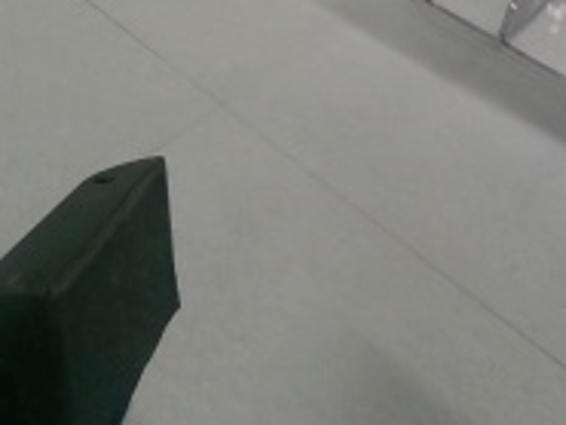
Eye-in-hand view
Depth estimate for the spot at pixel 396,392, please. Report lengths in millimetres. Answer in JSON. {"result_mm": 147}
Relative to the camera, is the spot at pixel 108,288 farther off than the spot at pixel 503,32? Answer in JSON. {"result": false}
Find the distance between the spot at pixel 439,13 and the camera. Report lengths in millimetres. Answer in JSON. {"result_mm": 220}
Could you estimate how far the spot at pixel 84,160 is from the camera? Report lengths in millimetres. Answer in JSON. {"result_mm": 182}
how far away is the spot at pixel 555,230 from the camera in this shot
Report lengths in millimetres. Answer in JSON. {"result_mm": 170}
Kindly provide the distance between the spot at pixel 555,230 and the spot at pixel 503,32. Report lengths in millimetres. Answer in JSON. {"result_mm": 75}
